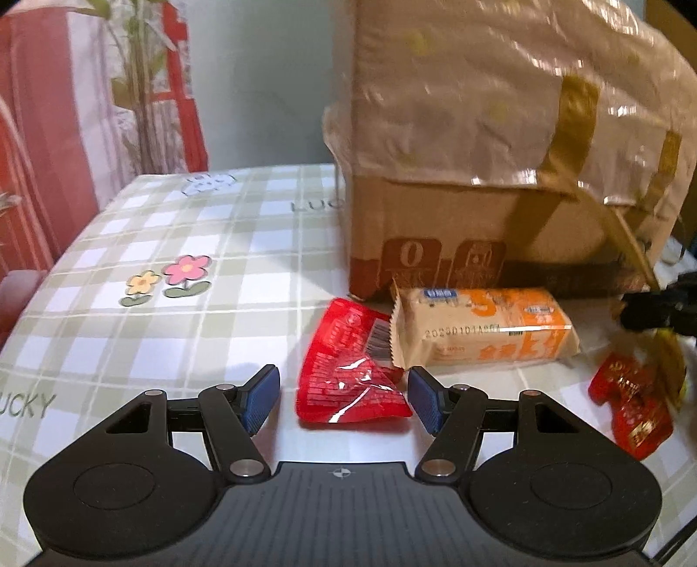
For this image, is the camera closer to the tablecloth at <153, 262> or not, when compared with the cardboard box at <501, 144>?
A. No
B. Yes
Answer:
A. No
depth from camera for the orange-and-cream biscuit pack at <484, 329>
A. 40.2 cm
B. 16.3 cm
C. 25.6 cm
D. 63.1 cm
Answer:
B. 16.3 cm
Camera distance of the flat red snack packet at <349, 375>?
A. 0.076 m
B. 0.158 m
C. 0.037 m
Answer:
B. 0.158 m
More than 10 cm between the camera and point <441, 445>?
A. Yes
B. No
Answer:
B. No
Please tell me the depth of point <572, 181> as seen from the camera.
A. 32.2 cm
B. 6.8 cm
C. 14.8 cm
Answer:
C. 14.8 cm
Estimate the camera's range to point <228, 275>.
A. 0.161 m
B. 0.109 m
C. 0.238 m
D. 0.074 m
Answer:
C. 0.238 m
